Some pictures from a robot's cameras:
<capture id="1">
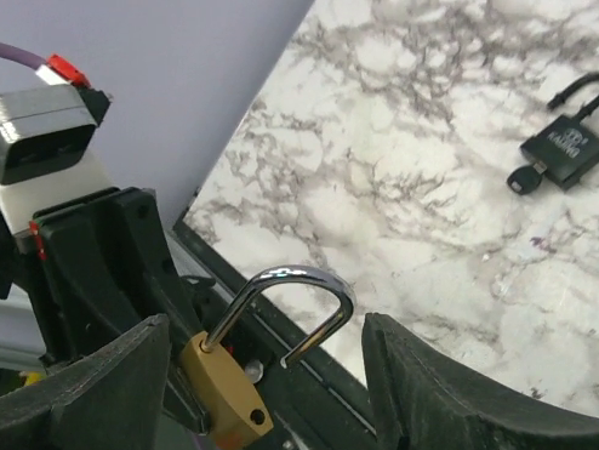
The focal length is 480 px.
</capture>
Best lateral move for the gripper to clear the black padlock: left.
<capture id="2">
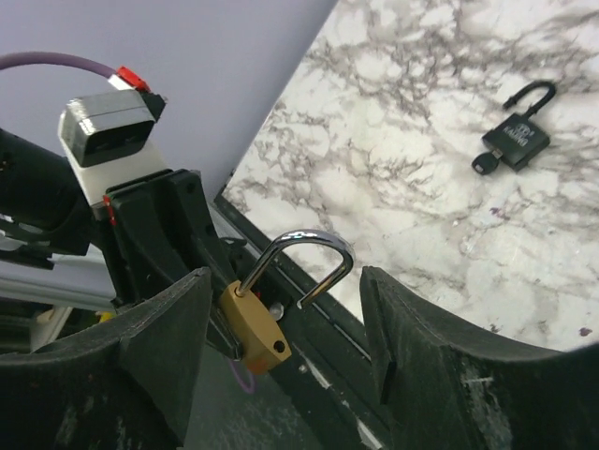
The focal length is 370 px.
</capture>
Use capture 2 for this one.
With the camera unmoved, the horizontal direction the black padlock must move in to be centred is left.
